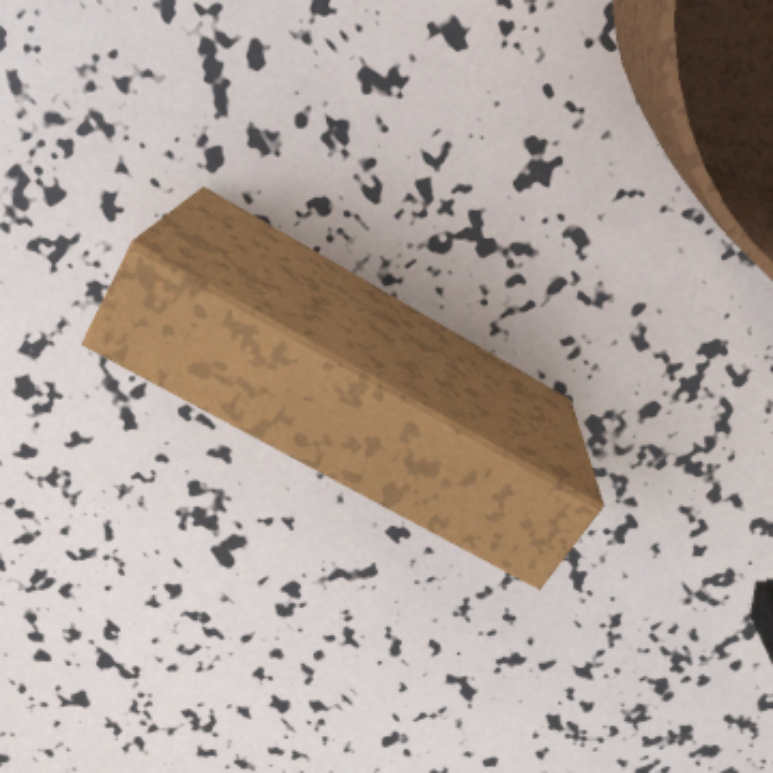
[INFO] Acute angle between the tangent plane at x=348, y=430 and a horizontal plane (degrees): 0 deg
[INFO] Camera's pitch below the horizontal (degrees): 68 deg
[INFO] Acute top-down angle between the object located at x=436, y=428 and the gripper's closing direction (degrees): 31 deg
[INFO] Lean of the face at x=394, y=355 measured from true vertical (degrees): 0 deg
